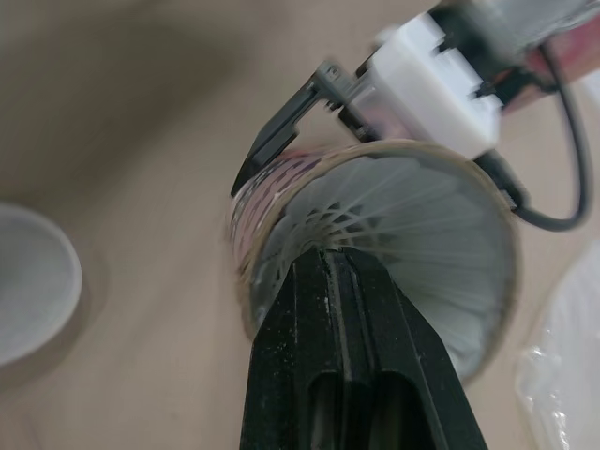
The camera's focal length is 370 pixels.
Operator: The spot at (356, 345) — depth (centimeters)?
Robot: 6.1 cm.
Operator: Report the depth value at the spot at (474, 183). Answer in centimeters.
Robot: 10.3 cm.
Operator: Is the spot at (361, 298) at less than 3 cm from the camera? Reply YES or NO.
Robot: NO.
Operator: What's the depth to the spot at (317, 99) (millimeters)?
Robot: 180 mm.
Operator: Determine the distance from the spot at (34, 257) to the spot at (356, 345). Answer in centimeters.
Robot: 17.1 cm.
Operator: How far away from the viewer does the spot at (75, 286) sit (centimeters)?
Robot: 17.5 cm.
